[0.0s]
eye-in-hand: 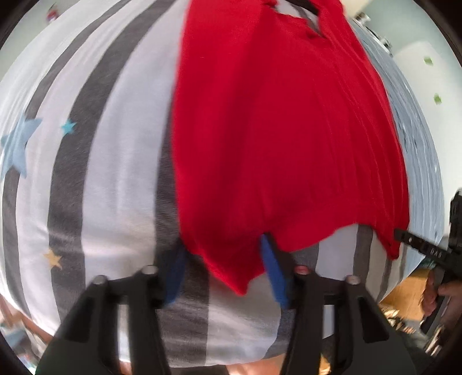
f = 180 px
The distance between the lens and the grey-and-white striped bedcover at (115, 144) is 0.127 m.
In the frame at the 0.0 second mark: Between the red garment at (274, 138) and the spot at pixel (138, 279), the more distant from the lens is the red garment at (274, 138).
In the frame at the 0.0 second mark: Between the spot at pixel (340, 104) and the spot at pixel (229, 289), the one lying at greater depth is the spot at pixel (340, 104).
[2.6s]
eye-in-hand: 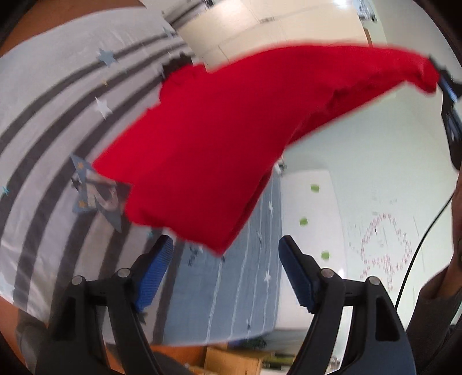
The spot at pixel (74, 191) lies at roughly 0.299 m from the camera.
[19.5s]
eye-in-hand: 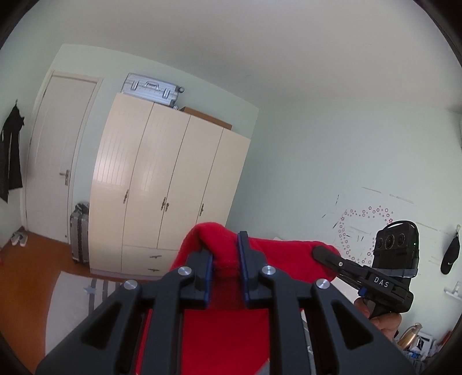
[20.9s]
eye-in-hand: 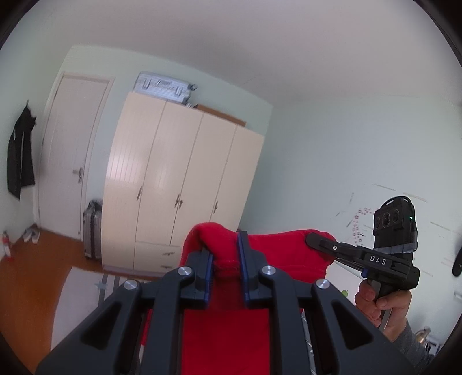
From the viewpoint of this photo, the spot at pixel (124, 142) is 1.399 m away.
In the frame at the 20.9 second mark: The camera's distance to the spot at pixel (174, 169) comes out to 1.663 m.
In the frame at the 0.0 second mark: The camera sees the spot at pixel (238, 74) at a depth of 0.143 m.
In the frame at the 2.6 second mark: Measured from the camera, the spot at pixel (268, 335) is 0.965 m away.
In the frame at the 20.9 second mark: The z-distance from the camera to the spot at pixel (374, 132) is 1.120 m.
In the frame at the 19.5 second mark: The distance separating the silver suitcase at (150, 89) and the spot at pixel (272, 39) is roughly 1.208 m.
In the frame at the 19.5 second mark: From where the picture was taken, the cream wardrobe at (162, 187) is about 1.663 m away.
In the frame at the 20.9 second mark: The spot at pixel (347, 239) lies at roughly 1.210 m from the camera.
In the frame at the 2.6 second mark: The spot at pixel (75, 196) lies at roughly 0.298 m from the camera.
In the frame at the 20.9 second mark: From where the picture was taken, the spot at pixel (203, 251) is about 0.099 m away.
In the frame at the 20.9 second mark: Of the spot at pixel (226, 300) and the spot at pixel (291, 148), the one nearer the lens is the spot at pixel (226, 300).
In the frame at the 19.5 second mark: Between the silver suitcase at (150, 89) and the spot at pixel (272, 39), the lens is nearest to the spot at pixel (272, 39).
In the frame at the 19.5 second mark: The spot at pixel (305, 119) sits 1.852 m from the camera.
